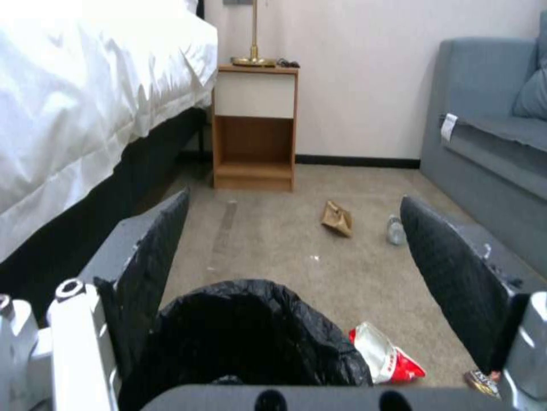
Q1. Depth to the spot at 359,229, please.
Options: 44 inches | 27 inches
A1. 44 inches

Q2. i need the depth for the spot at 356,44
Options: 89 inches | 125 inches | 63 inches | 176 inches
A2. 63 inches

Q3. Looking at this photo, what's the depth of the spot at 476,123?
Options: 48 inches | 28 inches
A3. 48 inches

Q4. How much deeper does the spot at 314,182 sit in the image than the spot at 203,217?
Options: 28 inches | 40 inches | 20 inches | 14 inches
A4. 14 inches

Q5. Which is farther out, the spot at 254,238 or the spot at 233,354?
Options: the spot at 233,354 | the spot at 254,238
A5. the spot at 254,238

